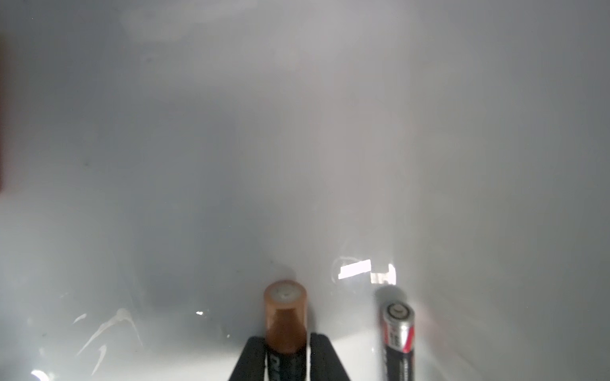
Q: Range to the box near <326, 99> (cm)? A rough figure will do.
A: 8 cm
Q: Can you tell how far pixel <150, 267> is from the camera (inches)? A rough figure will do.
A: 3 in
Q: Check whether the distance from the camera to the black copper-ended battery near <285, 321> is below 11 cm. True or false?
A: true
